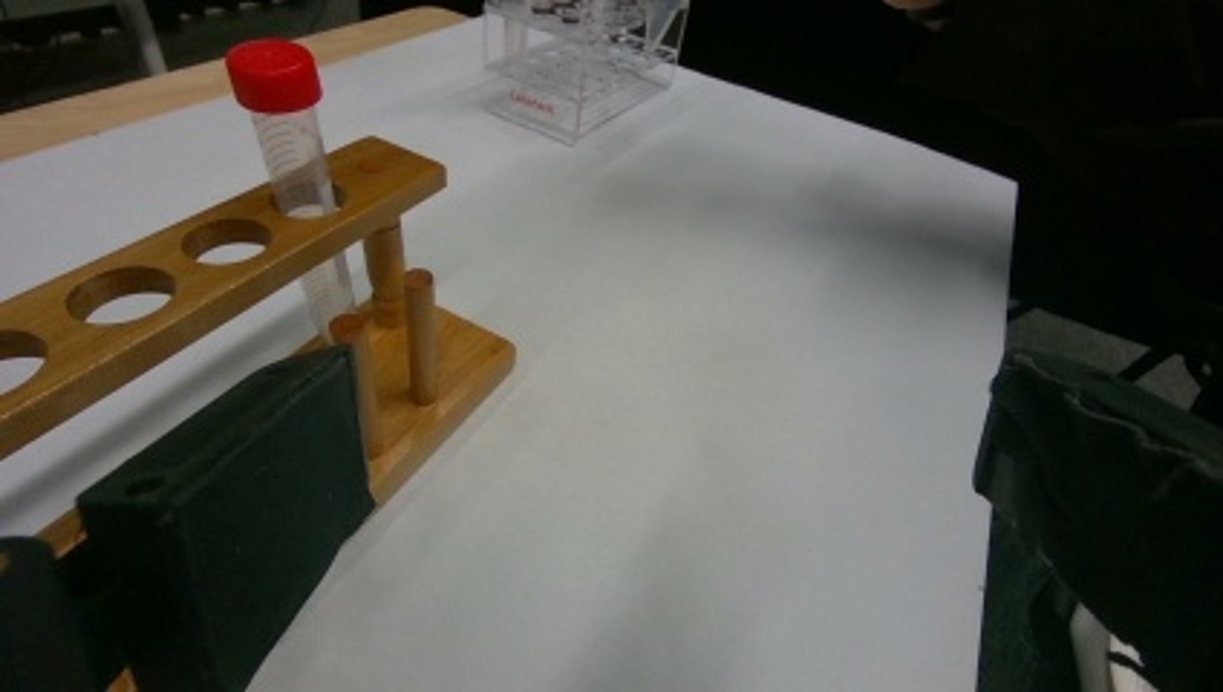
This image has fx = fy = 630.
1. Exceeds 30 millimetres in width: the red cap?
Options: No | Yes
No
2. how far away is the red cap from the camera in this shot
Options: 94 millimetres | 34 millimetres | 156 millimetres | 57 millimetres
156 millimetres
